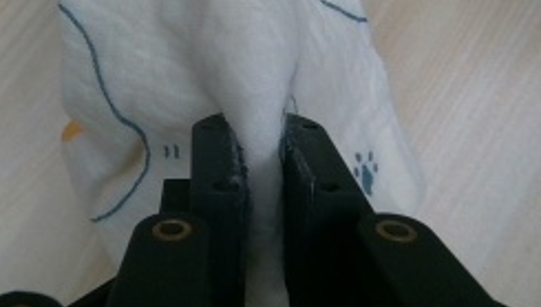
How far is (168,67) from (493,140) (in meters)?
0.140

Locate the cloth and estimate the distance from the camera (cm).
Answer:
[208, 3], 9.4 cm

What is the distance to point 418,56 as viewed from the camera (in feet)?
0.639

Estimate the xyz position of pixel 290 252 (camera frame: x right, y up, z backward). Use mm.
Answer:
(3, -18, -89)

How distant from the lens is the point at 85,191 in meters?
0.147

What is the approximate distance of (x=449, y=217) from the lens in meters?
0.190

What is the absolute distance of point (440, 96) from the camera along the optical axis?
7.64 inches

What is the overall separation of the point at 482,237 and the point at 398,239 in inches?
5.23

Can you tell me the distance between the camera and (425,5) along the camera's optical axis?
0.197m

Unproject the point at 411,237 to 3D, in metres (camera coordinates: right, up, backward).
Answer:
(0.020, -0.012, -0.074)

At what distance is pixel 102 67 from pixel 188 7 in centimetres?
2.8

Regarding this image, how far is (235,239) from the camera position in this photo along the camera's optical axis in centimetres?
8.1

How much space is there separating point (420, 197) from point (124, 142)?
0.367 ft

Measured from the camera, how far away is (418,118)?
192 mm

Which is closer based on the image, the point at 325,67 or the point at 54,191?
the point at 325,67

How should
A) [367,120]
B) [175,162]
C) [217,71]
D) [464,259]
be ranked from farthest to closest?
[464,259]
[367,120]
[175,162]
[217,71]

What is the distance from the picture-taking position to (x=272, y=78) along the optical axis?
9.4cm

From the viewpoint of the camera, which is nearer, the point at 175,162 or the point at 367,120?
the point at 175,162
